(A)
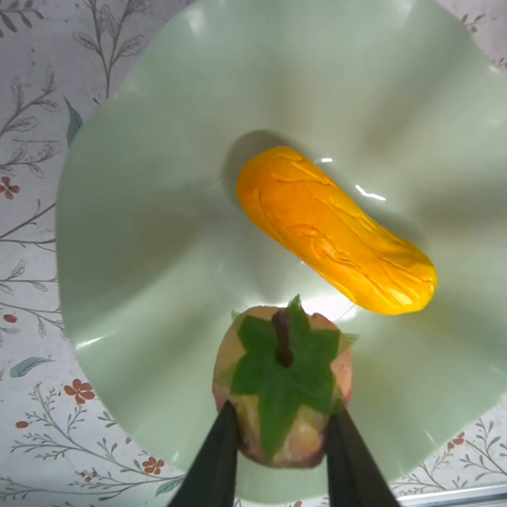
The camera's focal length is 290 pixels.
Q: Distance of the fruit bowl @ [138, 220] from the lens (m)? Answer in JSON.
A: {"estimate_m": 0.136}
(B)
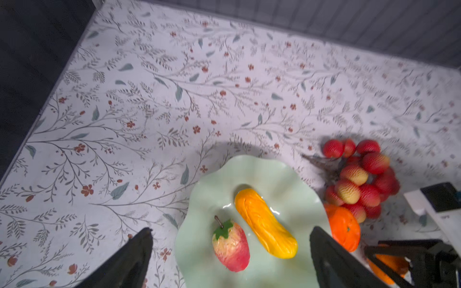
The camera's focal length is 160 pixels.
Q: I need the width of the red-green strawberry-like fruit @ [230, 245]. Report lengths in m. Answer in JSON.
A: {"estimate_m": 0.050}
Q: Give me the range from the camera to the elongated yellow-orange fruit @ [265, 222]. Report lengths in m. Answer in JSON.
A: {"estimate_m": 0.254}
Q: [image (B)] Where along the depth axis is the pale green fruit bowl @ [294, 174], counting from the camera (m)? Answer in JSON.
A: {"estimate_m": 0.276}
